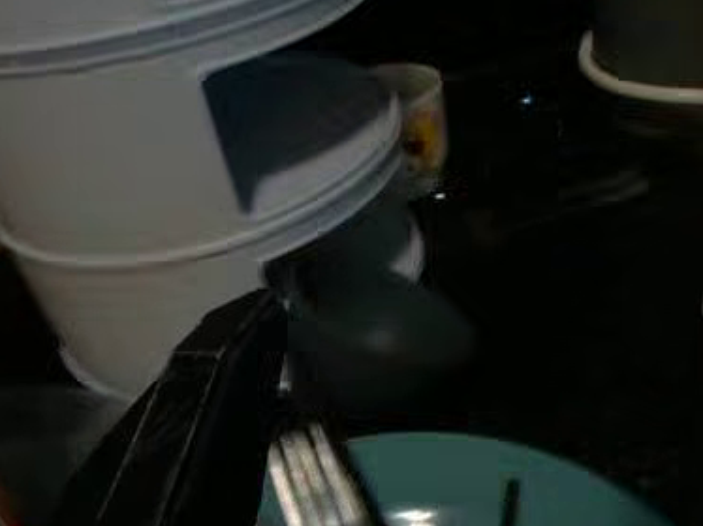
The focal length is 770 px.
**Question:** Give me the range from the camera to the spot at pixel (143, 307). Measure in cm. Return JSON.
**Answer:** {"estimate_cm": 39.0}

**Question:** As seen in the photo, which lies farther from the camera: the spot at pixel (185, 371) or the spot at pixel (155, 262)? Return JSON.
**Answer:** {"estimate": "spot at pixel (155, 262)"}

**Question:** Distance from camera to the spot at pixel (147, 213) minus distance to the spot at pixel (198, 479): what is it in cm? Return JSON.
**Answer:** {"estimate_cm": 28.2}

**Question:** Tell me how far into the scene the spot at pixel (171, 194) sits, measured from the camera. Measure in cm. Return JSON.
**Answer:** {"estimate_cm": 35.4}

**Question:** So how far away from us is the spot at pixel (312, 284) in this picture in cm? Return JSON.
**Answer:** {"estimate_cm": 39.3}

**Question:** what is distance between the spot at pixel (198, 479) and the spot at pixel (143, 307)
Measure in cm. Return JSON.
**Answer:** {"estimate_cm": 32.6}

**Question:** The spot at pixel (312, 284) from the spot at pixel (171, 194), distance in cm? Return JSON.
**Answer:** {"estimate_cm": 8.3}

